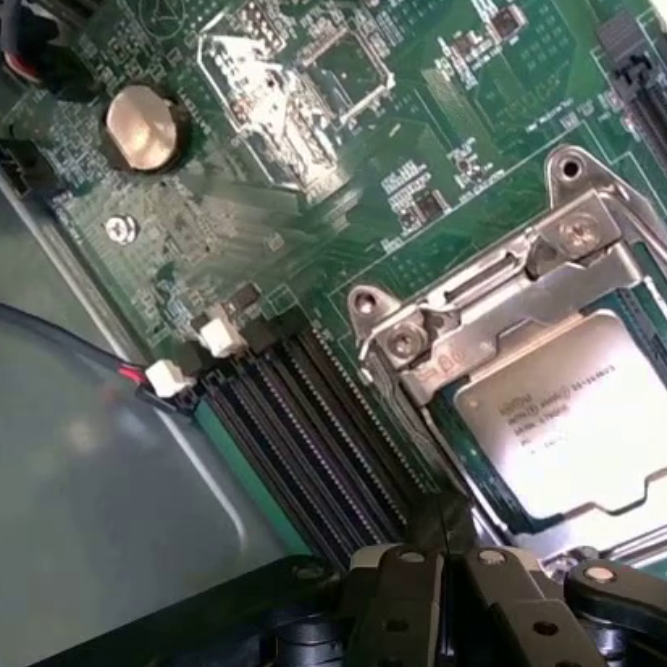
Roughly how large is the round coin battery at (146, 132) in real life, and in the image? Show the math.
Real span ~ 2.1 cm
Edge pixels: (146, 84), (146, 171)
Apparent span = 171 - 84 = 87 px
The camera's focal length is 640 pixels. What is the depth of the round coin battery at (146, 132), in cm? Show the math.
Distance = focal length * real span / apparent span = 640 * 2.1 / 87 = 15.4 cm
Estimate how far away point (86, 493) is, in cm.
14.4
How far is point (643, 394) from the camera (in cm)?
13.9
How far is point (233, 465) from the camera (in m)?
0.18
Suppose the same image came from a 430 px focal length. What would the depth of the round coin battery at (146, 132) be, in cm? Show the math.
Distance = focal length * real span / apparent span = 430 * 2.1 / 87 = 10.4 cm
